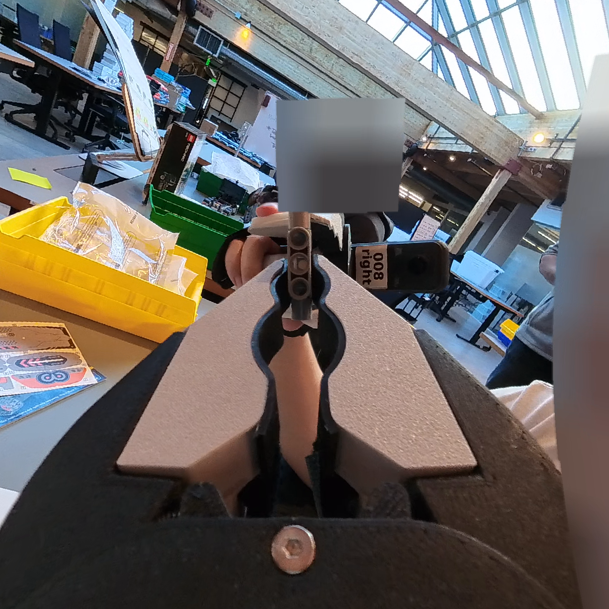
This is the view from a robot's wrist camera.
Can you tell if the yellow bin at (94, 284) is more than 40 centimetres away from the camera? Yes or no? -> yes
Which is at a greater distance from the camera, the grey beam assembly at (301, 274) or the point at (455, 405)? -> the grey beam assembly at (301, 274)
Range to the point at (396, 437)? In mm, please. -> about 70 millimetres
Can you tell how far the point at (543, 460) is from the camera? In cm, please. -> about 6.6 centimetres
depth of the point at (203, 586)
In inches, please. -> about 1.9 inches
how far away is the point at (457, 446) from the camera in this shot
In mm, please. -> about 68 millimetres
